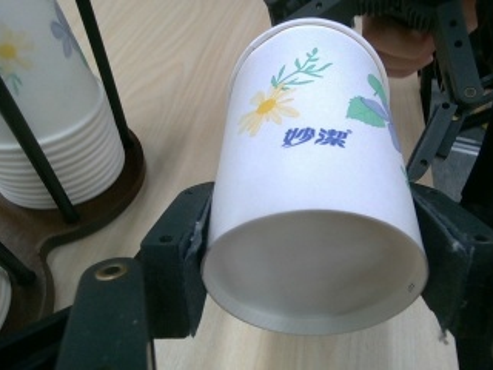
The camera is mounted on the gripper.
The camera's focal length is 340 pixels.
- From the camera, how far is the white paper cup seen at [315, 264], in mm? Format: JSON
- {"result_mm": 77}
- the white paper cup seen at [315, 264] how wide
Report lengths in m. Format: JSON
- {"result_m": 0.047}
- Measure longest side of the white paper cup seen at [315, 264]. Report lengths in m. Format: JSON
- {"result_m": 0.088}
